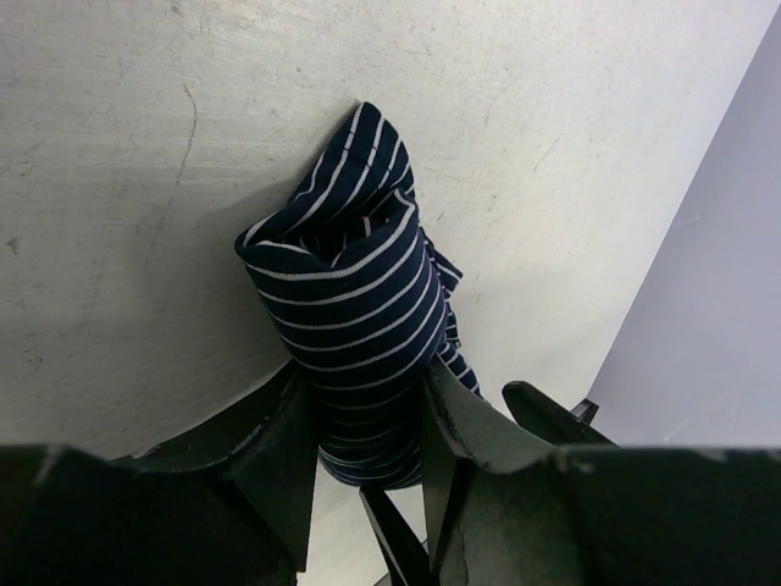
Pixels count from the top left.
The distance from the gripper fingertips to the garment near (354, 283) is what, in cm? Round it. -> ~5 cm.
